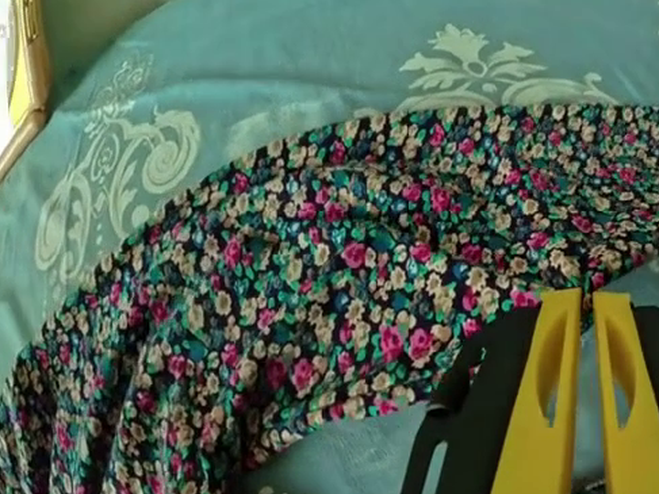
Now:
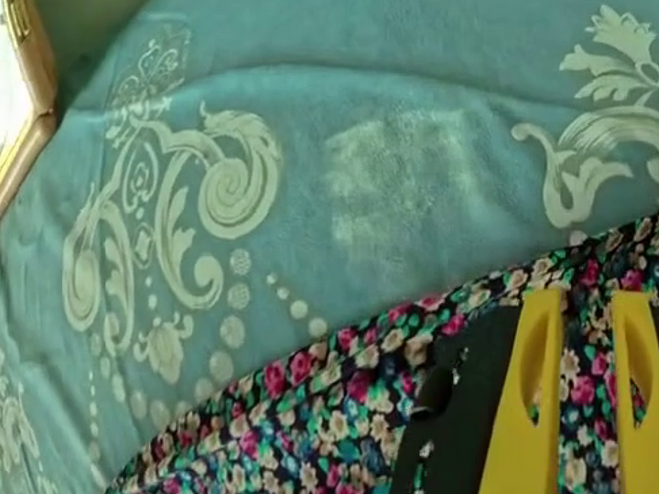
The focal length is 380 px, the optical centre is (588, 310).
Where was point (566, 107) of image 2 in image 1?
[399, 94]
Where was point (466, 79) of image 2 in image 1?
[330, 81]
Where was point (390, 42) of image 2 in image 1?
[285, 60]
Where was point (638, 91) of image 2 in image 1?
[461, 81]
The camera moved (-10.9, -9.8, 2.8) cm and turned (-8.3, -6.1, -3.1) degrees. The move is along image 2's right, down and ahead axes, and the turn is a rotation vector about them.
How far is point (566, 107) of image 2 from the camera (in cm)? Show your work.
Same point in image 1: (399, 94)
Lens distortion: too large to triangulate
Depth: about 23.1 cm
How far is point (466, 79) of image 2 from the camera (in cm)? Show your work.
Same point in image 1: (330, 81)
Lens distortion: too large to triangulate
Depth: about 21.5 cm
